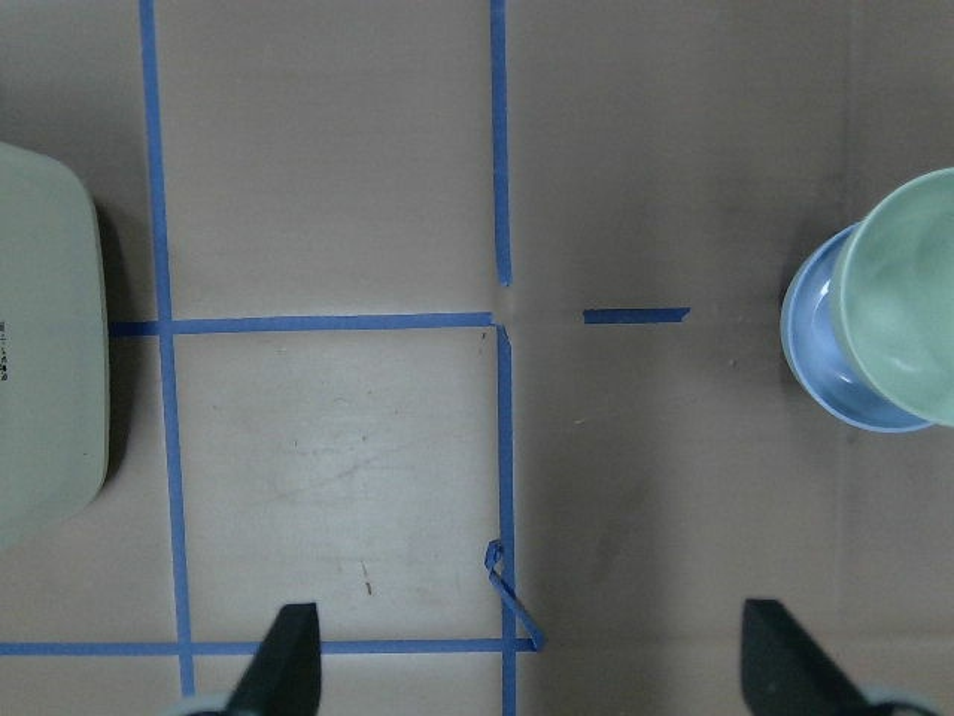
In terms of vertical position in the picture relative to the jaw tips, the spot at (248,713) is further down.
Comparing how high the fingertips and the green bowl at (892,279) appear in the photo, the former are lower.
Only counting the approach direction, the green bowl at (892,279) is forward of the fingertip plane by 0.220m.
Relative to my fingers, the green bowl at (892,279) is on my right.
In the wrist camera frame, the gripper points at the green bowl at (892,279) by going up.
